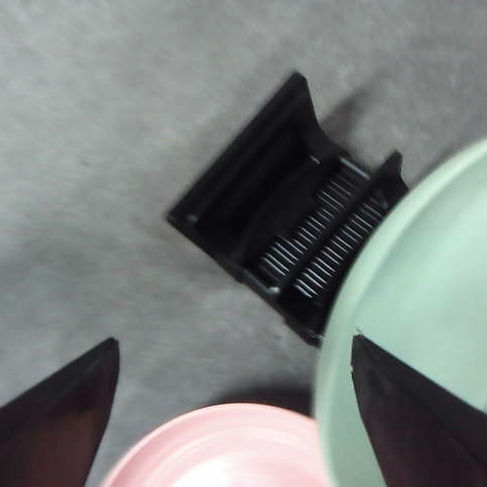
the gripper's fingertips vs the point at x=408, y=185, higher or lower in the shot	Lower
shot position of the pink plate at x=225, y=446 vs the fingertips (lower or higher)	Lower
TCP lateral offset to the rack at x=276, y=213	Right: 2.7 cm
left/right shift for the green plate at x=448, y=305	Right: 9.4 cm
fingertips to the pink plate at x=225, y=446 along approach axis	11.0 cm
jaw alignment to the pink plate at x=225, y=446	Left: 0.5 cm, down: 14.4 cm
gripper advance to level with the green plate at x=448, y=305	7.4 cm
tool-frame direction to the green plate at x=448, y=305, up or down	Down
